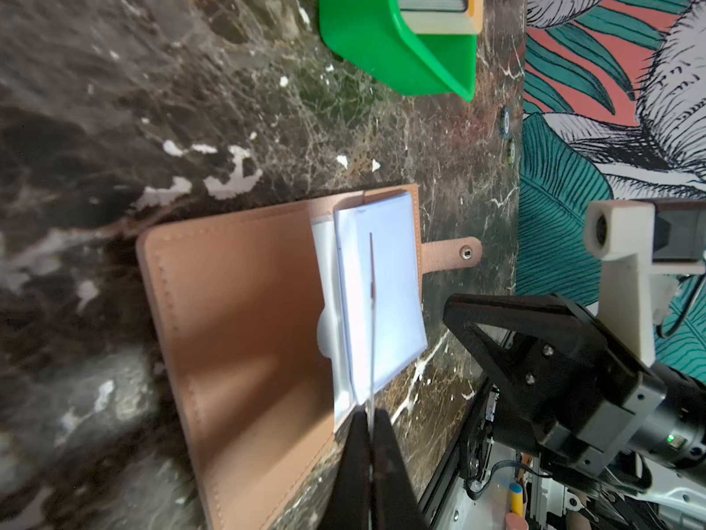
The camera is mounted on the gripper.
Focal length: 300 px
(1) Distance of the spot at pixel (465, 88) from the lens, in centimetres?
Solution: 15.8 cm
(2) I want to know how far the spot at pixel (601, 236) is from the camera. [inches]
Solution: 6.6 in
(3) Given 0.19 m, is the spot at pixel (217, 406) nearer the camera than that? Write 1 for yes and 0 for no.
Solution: 1
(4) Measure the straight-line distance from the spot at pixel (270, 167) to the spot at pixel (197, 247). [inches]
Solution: 1.6 in
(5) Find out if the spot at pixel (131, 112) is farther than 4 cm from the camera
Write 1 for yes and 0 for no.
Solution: 1
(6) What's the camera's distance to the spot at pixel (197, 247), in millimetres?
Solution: 85 mm
